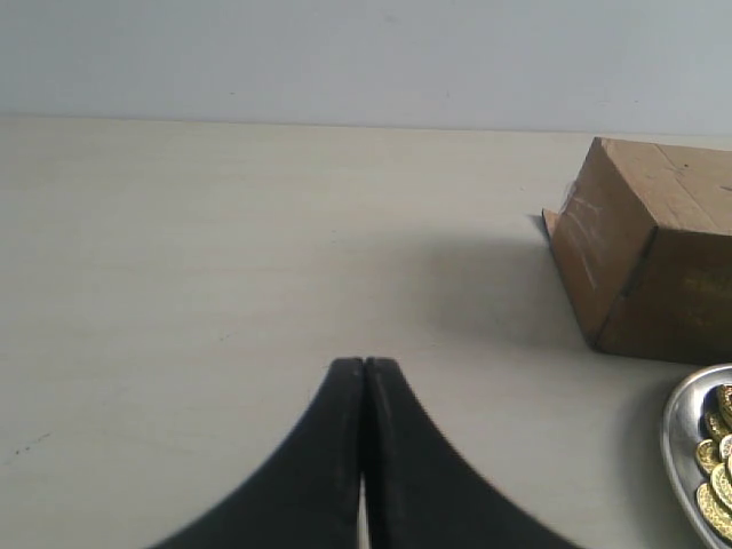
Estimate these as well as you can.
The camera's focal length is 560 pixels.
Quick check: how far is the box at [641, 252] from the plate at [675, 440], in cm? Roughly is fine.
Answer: Approximately 11 cm
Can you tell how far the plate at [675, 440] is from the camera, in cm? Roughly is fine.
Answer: Approximately 33 cm
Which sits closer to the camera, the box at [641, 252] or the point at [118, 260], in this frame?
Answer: The box at [641, 252]
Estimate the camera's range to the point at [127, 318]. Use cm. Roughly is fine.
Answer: Approximately 39 cm
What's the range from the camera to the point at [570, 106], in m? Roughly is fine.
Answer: Approximately 0.73 m
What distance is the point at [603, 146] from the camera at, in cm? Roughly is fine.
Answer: Approximately 44 cm
